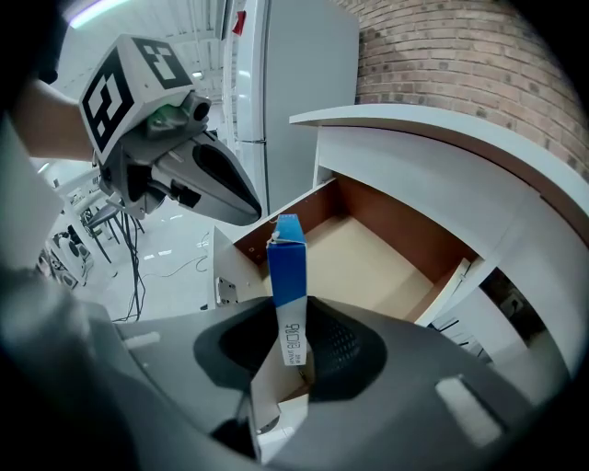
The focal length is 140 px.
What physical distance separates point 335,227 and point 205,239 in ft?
3.552

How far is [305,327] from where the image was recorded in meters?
0.100

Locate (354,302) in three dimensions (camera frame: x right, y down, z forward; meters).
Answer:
(0.109, 0.128, 0.219)

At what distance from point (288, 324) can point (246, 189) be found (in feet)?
0.452

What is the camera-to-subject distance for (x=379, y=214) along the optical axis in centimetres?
24.4

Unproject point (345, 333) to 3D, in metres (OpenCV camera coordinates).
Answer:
(0.028, 0.055, 0.061)

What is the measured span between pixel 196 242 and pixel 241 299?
42.94 inches

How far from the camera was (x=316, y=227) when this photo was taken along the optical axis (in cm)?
36.7

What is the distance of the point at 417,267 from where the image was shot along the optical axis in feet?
0.663

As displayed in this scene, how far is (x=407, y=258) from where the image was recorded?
0.221 m

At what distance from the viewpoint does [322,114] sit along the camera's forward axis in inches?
5.80

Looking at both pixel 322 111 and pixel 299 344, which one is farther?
pixel 322 111

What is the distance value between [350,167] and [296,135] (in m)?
0.492

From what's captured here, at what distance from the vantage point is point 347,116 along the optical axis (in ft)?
0.378

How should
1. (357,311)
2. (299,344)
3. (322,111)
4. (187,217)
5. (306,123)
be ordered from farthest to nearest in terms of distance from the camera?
(187,217) > (306,123) > (322,111) > (299,344) > (357,311)

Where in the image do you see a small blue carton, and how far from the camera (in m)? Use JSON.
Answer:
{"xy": [287, 268], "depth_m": 0.087}

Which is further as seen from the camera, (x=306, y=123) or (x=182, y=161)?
(x=306, y=123)

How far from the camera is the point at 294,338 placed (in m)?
0.104
